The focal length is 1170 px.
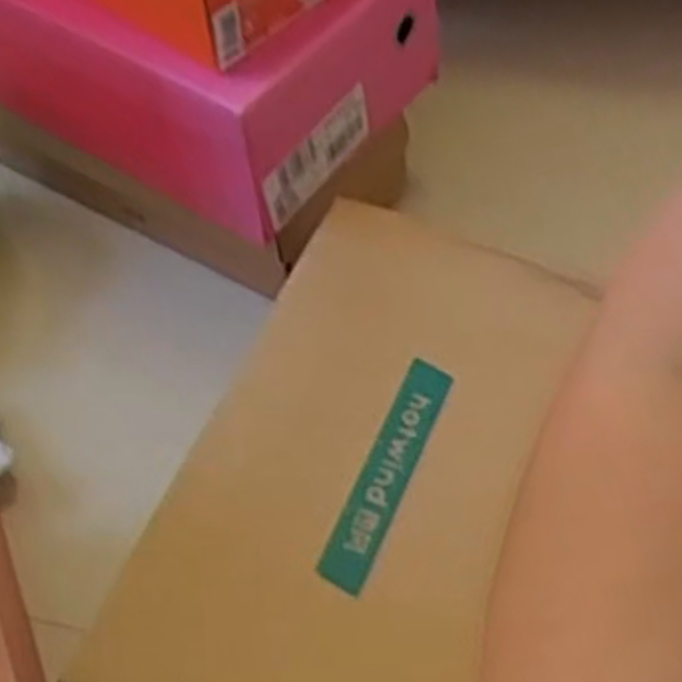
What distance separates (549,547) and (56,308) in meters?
0.611

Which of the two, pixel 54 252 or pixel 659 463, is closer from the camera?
pixel 659 463

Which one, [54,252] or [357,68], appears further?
[54,252]

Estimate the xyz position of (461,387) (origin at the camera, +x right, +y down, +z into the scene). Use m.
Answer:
(0.068, 0.026, 0.658)

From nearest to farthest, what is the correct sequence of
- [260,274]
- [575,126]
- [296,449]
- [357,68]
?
[296,449] → [357,68] → [260,274] → [575,126]

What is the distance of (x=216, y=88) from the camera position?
0.651m

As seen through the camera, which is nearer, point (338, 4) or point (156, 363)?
point (338, 4)

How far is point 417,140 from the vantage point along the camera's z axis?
0.989 meters

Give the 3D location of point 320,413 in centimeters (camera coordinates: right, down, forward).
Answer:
(-1.1, 4.0, 64.9)

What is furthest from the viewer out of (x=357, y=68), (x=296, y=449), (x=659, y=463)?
(x=357, y=68)

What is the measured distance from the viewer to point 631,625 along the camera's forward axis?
0.940 ft

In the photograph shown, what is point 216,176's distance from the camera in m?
0.677

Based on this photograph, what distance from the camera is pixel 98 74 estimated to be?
2.273 feet

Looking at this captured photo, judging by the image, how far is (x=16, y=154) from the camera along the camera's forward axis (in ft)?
2.881

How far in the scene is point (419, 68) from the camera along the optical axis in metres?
0.784

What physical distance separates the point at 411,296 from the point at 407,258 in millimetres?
24

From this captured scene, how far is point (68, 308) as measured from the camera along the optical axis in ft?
2.788

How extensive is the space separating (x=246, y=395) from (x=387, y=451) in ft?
0.273

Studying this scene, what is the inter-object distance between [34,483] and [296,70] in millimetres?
313

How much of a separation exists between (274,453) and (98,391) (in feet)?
0.716

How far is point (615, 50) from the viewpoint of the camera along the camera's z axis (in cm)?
97.5

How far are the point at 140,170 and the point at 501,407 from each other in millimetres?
280

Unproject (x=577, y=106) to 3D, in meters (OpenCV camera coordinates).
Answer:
(0.205, -0.203, 0.994)
